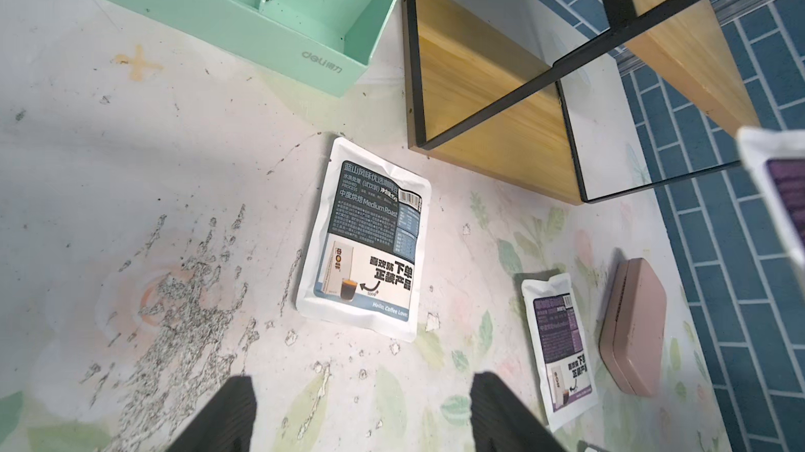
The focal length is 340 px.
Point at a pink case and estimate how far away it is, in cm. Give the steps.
Position in the image: (630, 344)
Endpoints: (626, 393), (639, 258)
Size in the image = sqrt((639 - 626)^2 + (393 - 258)^2) = 136 px
Physical size: about 15.7 cm
Distance from the camera = focal length * physical size / size in the image = 340 * 15.7 / 136 = 39.2 cm
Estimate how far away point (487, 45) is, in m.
0.419
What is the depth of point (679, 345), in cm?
51.6
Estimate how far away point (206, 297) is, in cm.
19.3
